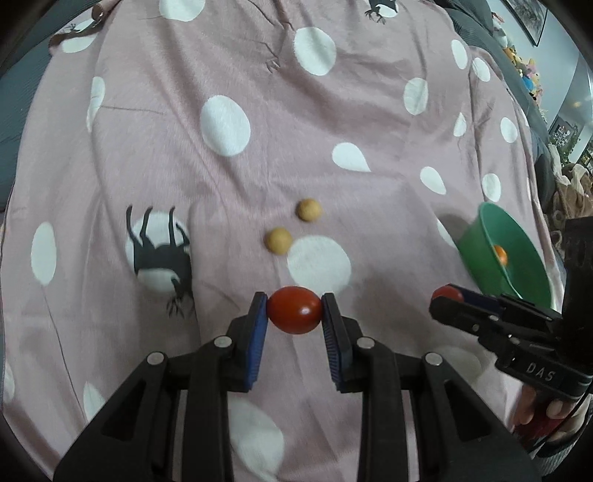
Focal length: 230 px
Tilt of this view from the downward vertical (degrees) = 39 degrees
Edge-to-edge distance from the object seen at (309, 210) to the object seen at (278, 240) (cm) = 3.6 centimetres
